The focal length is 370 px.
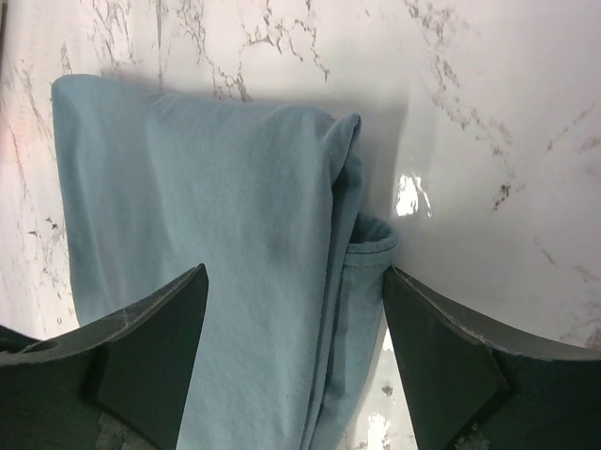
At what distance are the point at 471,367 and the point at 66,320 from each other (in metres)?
0.477

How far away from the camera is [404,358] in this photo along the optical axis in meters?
0.123

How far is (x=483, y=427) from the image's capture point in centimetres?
7.1

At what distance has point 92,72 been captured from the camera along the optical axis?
0.291m

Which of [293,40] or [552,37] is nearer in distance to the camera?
[552,37]

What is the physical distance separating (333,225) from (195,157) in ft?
0.279

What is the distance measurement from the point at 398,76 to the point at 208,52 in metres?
0.115

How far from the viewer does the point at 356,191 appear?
0.142 metres

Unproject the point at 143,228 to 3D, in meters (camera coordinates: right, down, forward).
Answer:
(-0.098, 0.001, 0.231)

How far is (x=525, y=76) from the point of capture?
113 mm

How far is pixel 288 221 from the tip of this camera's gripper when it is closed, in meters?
0.023

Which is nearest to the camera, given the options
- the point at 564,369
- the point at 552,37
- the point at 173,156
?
the point at 564,369

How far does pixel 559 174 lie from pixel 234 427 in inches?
7.32

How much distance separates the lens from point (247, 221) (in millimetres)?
170

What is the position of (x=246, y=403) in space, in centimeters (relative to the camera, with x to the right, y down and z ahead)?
(-2.7, 9.0, 18.5)

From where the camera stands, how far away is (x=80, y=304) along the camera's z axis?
0.301 m

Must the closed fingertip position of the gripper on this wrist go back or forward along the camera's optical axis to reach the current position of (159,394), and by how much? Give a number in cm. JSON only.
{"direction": "back", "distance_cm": 5.0}

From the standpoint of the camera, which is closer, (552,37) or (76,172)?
(552,37)

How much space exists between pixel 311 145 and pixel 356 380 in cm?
10.4

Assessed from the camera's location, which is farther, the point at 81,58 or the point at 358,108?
the point at 81,58

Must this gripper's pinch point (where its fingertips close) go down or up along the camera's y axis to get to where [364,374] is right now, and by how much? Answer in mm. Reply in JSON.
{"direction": "down", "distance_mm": 46}

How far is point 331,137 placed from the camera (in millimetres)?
135

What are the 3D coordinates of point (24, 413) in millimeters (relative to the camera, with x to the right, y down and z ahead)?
(-42, 29, 55)

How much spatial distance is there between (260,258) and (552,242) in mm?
112

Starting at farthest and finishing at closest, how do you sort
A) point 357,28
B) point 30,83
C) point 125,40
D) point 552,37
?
point 30,83 → point 125,40 → point 357,28 → point 552,37

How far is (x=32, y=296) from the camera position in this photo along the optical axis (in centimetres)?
50.6

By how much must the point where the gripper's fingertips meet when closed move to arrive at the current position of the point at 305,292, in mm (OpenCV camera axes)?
(5, 6, 0)
